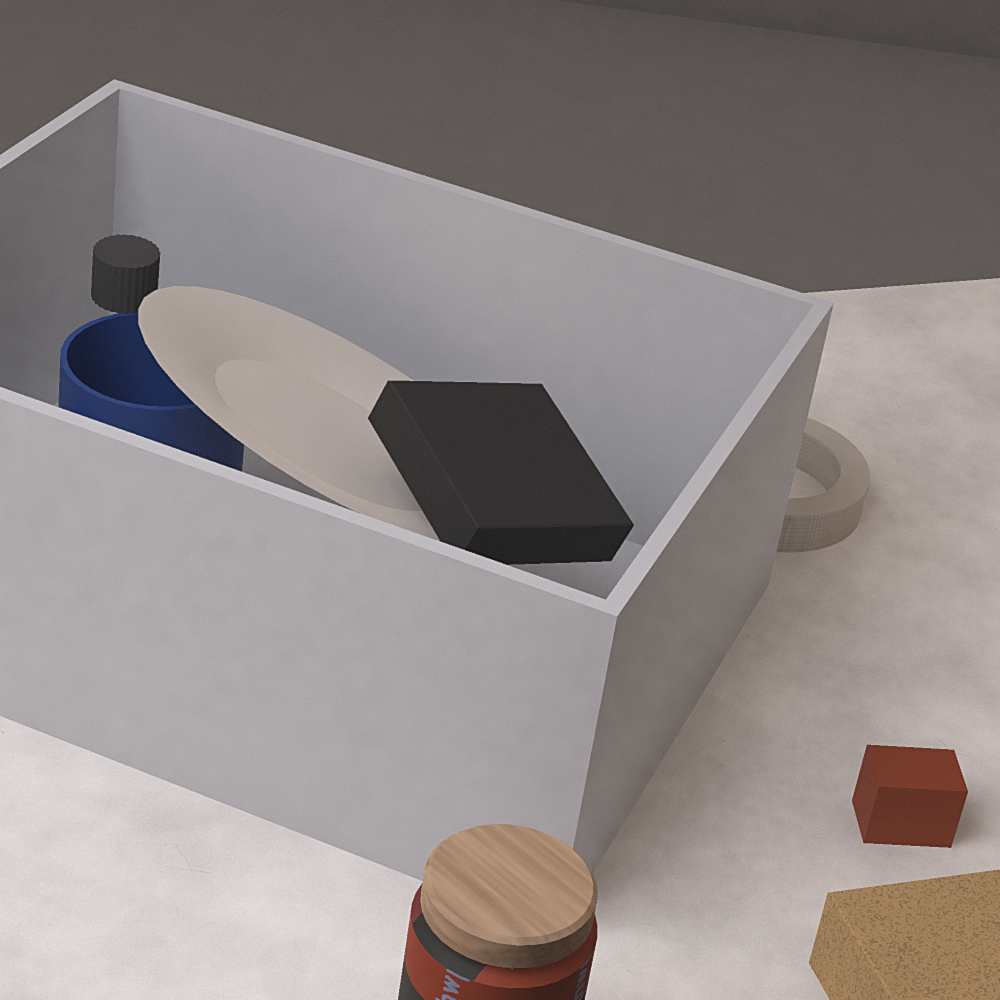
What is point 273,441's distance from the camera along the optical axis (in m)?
1.133

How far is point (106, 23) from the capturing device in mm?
3287

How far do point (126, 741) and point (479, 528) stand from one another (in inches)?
7.46

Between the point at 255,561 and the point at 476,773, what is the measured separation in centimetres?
12.8

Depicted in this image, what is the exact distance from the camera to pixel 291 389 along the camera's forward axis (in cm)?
120.3

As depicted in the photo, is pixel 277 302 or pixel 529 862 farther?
pixel 277 302

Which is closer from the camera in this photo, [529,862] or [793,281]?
[529,862]

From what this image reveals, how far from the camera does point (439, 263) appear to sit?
129.1 cm

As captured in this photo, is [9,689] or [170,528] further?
[9,689]

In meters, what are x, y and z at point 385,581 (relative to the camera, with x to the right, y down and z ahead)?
(-0.046, 0.033, 1.021)

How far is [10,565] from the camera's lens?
1.101 meters

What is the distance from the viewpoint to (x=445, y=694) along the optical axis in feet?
3.404

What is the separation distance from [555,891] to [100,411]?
1.290 feet

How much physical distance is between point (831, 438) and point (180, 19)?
6.918 ft

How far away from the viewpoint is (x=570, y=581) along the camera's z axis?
129.0cm

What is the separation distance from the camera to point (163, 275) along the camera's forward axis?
53.72 inches

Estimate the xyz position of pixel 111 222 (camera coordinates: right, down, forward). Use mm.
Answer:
(-210, -150, 1359)
